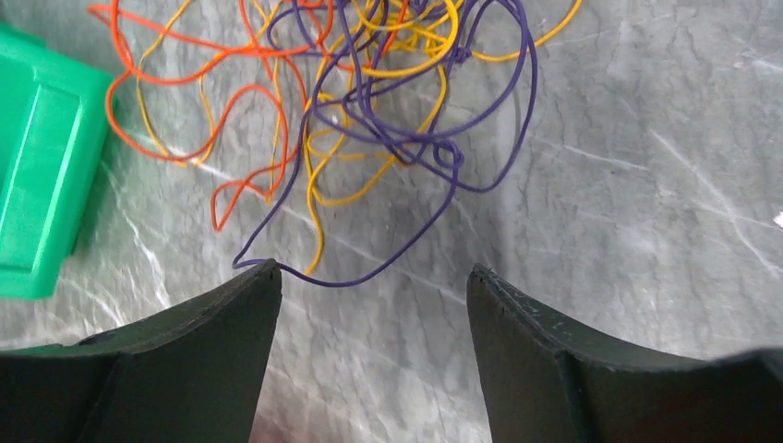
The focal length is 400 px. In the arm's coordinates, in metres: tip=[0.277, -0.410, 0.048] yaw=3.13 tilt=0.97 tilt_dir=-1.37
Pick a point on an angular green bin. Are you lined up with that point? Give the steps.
Angular green bin: at (53, 117)
Going straight down, the gripper lands at: (397, 266)
Offset right in the image ≈ -0.156 m
Offset up in the image ≈ 0.067 m
Image right, in the arm's axes = (cos(yaw), sin(yaw)) = (cos(3.13), sin(3.13)) = (-1.000, 0.012)
Image up, in the arm's axes = (-sin(yaw), cos(yaw)) = (-0.012, -1.000)
Move = offset right × image right + offset up × image up = -0.156 × (-1.000, 0.012) + 0.067 × (-0.012, -1.000) = (0.155, -0.069) m
New position = tip + move = (0.277, -0.410) + (0.155, -0.069) = (0.432, -0.479) m
Distance to move = √(0.155² + (-0.069)²) = 0.170 m
Lined up (within 0.02 m)? 0.170 ≥ 0.02, so no
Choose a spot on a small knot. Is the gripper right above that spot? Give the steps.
Small knot: at (463, 53)
Going straight down, the gripper lands at: (397, 266)
Offset right in the image ≈ 0.030 m
Offset up in the image ≈ 0.092 m
Image right, in the arm's axes = (cos(yaw), sin(yaw)) = (cos(3.13), sin(3.13)) = (-1.000, 0.012)
Image up, in the arm's axes = (-sin(yaw), cos(yaw)) = (-0.012, -1.000)
Move = offset right × image right + offset up × image up = 0.030 × (-1.000, 0.012) + 0.092 × (-0.012, -1.000) = (-0.031, -0.092) m
New position = tip + move = (0.277, -0.410) + (-0.031, -0.092) = (0.246, -0.502) m
Distance to move = √((-0.031)² + (-0.092)²) = 0.097 m
Lined up (within 0.02 m)? 0.097 ≥ 0.02, so no
